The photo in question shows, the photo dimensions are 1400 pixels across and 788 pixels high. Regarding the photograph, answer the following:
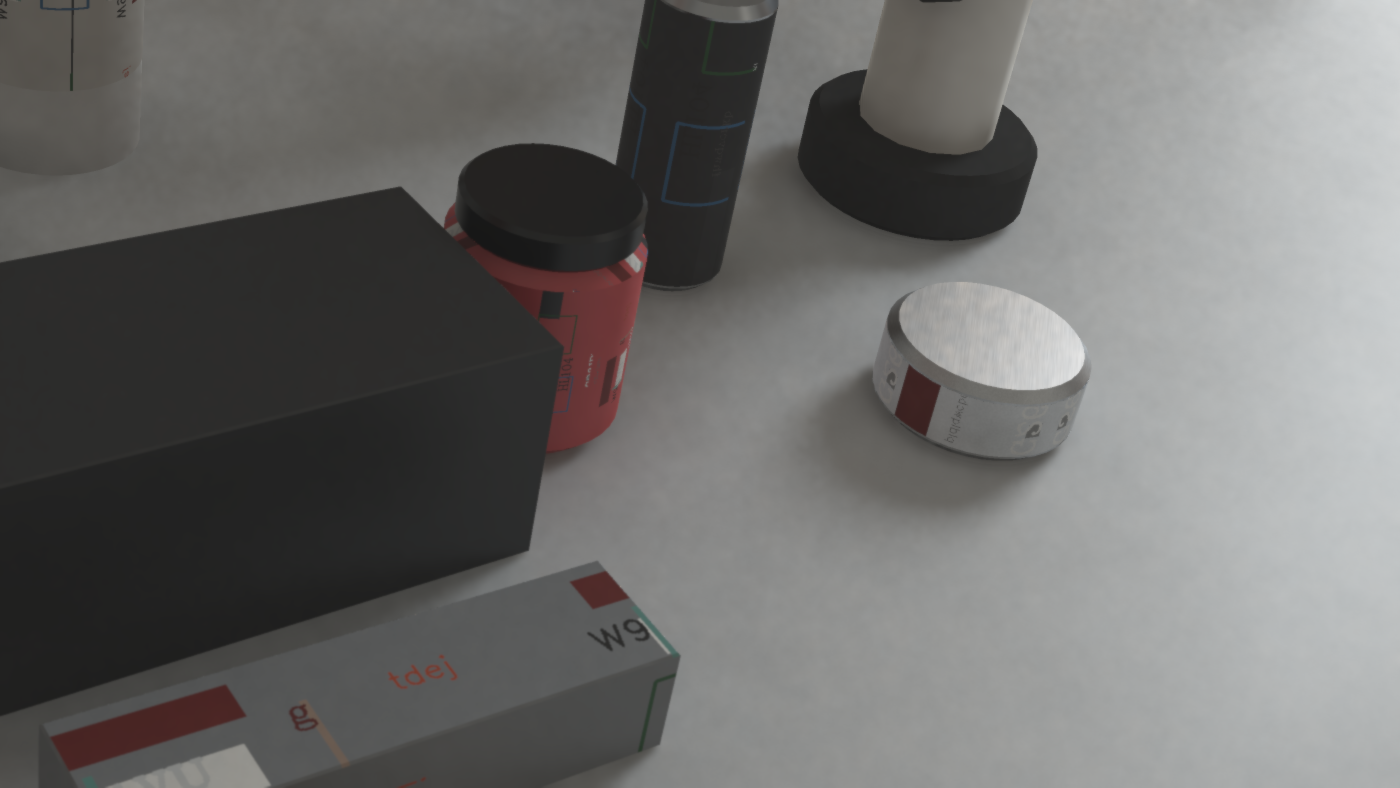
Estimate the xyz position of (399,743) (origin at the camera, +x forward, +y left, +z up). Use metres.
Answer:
(0.609, 0.086, -0.100)

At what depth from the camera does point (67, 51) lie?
2.842 ft

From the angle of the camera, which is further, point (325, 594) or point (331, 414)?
point (325, 594)

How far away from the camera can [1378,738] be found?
0.753 m

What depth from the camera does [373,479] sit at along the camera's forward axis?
2.241 feet

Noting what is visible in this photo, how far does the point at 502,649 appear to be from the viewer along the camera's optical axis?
649 mm

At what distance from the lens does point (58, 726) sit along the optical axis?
0.591 m

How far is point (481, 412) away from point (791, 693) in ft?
0.463

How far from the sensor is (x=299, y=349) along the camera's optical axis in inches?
26.49

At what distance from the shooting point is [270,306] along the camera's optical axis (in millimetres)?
689

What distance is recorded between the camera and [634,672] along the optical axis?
65.3 cm

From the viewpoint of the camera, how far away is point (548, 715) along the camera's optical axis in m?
0.641

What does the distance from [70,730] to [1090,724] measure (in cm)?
34.0

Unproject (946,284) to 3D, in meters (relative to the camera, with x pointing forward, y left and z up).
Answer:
(0.887, -0.103, 0.046)

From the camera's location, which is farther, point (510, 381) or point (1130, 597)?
point (1130, 597)

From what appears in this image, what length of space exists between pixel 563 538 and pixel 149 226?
9.65 inches

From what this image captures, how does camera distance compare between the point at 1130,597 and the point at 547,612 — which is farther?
the point at 1130,597

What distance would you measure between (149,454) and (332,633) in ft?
0.356

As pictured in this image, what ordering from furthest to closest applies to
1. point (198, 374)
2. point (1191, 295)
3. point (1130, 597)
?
point (1191, 295) → point (1130, 597) → point (198, 374)

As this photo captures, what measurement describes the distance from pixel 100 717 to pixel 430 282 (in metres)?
0.193

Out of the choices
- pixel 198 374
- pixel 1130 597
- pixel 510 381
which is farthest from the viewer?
pixel 1130 597

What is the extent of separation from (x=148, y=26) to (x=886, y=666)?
512mm

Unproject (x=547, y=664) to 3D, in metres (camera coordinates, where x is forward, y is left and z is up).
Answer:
(0.647, 0.046, -0.082)
